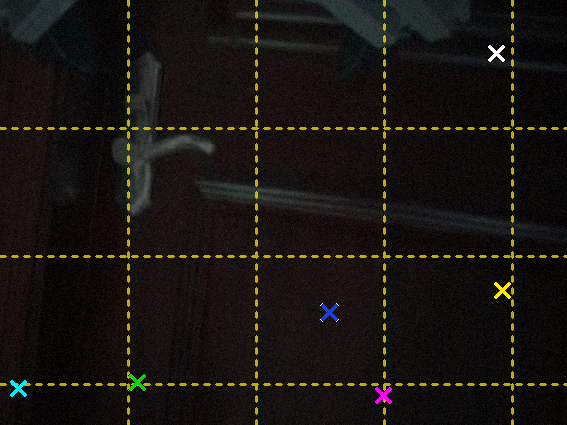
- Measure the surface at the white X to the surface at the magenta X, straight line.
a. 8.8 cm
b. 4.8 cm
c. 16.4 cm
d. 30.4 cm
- d
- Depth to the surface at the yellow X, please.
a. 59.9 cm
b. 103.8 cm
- a
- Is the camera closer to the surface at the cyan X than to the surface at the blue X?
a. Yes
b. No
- a
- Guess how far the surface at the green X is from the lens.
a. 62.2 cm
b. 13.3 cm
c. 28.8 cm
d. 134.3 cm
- a
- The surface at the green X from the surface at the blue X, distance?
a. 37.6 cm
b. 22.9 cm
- b
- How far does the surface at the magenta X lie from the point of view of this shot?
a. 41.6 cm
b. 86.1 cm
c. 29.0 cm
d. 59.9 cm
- d
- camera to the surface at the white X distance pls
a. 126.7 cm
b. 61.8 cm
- b
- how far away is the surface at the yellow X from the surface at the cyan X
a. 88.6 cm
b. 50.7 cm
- b
